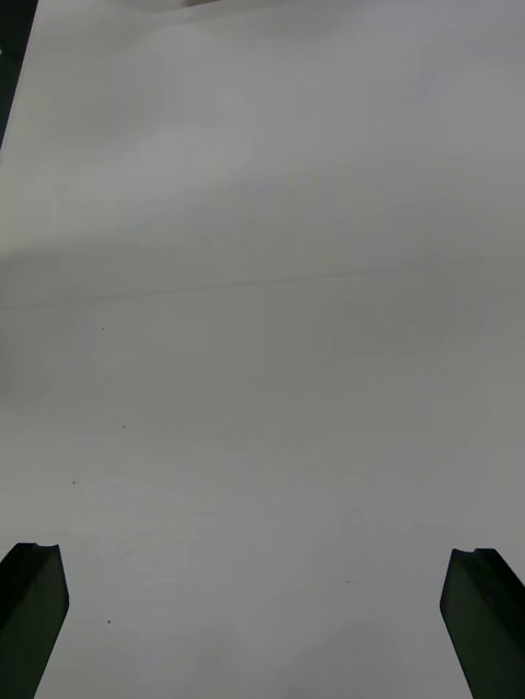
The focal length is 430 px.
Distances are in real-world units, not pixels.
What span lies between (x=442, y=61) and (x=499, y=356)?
1.269ft

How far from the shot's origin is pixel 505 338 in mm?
388

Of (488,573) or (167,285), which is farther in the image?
(167,285)

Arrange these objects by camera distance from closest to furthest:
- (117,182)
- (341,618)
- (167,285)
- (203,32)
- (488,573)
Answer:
(488,573) < (341,618) < (167,285) < (117,182) < (203,32)

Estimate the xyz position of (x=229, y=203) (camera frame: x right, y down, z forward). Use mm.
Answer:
(-31, -168, 490)

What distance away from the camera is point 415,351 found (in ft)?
1.299

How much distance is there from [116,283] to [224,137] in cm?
22.9

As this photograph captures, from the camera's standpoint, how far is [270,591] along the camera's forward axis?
1.122 feet

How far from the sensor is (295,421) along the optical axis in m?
0.389

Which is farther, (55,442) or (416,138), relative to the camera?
(416,138)

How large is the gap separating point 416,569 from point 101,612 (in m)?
0.259

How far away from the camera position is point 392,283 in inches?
16.70

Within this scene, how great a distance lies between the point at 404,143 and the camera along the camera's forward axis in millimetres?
484

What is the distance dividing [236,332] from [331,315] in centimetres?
9.5

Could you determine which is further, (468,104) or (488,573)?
(468,104)

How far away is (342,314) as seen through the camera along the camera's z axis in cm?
42.0

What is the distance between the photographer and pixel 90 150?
55.6cm

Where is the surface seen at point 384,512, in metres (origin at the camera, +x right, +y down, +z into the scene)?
(0.105, 0.133, 0.351)

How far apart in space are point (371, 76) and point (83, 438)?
0.539m

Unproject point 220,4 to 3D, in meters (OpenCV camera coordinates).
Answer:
(-0.053, -0.513, 0.628)

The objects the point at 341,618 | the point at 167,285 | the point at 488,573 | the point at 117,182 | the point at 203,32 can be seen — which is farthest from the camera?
the point at 203,32

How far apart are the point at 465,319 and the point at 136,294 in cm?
33.2

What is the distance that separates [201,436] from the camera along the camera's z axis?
0.397 metres
